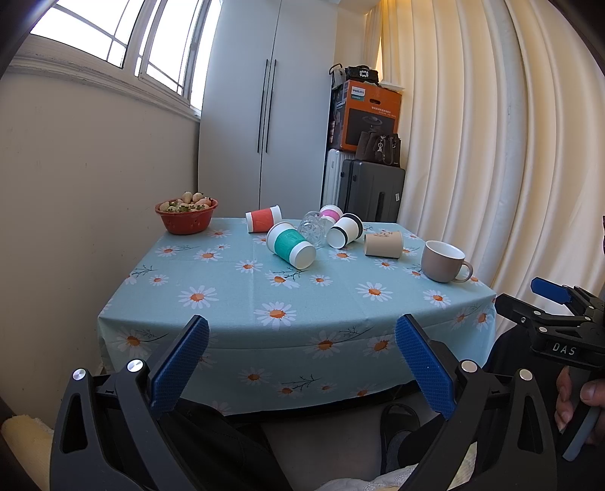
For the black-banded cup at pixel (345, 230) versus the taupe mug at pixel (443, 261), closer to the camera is the taupe mug.
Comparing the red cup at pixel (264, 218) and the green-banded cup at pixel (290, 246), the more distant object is the red cup.
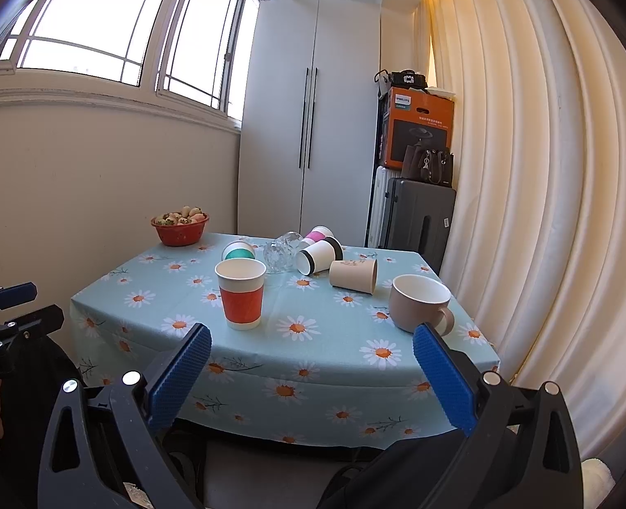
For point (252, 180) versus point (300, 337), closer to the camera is point (300, 337).
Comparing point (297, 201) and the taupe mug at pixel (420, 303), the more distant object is point (297, 201).
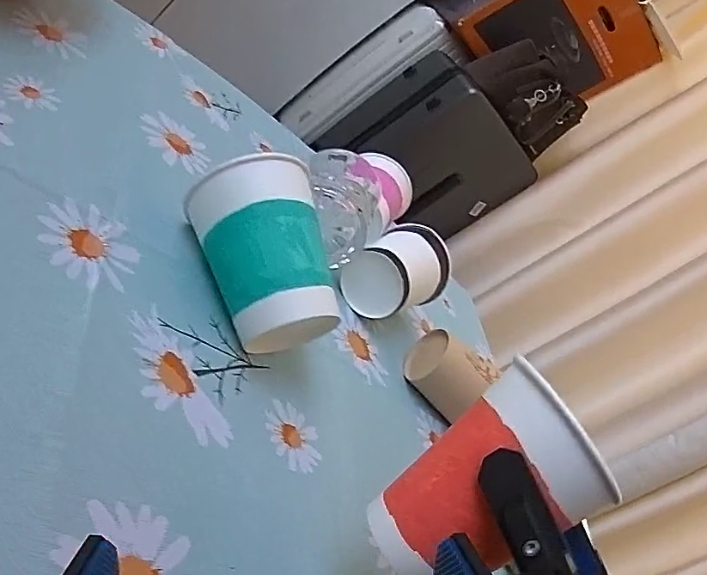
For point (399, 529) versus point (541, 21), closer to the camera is point (399, 529).
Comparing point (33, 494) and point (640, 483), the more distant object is point (640, 483).
